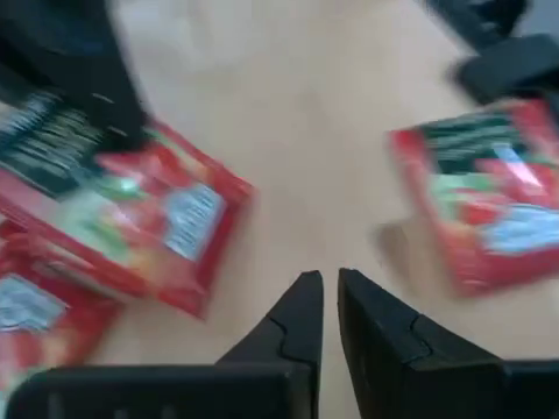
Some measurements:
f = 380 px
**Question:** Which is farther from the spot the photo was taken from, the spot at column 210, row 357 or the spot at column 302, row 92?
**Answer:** spot at column 302, row 92

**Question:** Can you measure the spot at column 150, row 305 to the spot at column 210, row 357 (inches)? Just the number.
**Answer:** 1.2

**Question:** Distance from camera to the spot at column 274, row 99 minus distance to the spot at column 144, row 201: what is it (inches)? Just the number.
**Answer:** 2.4

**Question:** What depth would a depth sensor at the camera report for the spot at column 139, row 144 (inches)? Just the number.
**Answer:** 5.1

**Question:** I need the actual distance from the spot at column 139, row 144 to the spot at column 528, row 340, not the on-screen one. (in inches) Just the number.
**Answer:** 5.7

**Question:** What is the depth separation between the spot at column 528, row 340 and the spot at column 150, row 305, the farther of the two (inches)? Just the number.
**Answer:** 0.9

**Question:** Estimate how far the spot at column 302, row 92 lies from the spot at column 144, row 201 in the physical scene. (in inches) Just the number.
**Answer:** 3.9

